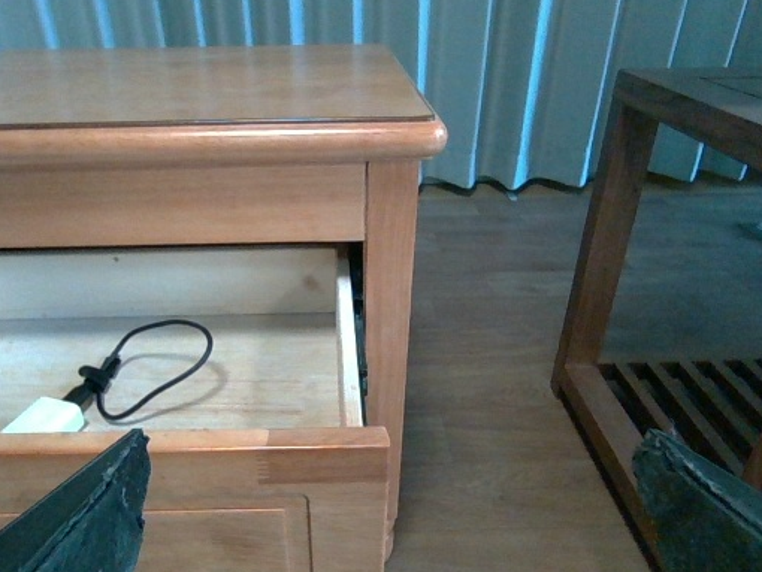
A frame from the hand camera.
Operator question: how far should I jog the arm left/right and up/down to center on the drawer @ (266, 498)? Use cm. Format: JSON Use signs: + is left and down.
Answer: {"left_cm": 4, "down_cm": 15}
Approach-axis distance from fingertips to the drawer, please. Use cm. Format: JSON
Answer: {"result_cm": 13}
